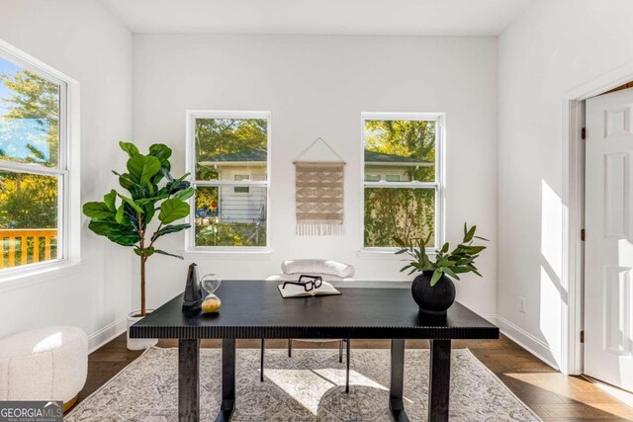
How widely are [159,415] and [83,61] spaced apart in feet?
9.30

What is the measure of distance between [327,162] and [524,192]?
190 cm

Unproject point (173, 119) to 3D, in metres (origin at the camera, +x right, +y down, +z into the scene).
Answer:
(-1.52, -0.98, 3.55)

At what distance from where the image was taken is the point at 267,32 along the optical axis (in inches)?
138

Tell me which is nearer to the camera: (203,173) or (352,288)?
(352,288)

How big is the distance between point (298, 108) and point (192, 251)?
191 cm

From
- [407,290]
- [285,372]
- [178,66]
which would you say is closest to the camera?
[407,290]

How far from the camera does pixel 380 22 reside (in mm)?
3305

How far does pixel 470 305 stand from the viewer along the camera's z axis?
11.6 feet

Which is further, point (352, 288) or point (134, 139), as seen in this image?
point (134, 139)

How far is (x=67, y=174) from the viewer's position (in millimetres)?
2781

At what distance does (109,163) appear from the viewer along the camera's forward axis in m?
3.20

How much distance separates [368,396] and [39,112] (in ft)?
10.4

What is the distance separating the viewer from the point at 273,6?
10.0ft

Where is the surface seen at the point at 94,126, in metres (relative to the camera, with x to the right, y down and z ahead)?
(-1.98, -0.75, 2.98)

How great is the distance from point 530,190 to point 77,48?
410 cm

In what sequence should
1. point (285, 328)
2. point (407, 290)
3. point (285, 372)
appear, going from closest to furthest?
point (285, 328) → point (407, 290) → point (285, 372)

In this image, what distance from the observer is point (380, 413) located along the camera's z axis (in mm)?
2006

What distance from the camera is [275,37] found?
11.6 ft

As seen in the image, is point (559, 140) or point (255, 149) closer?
point (559, 140)

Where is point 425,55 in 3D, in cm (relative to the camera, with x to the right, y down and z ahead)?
(116, -165, 355)

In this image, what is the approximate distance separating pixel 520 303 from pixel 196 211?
3397mm

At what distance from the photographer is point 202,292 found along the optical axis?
1.87 metres
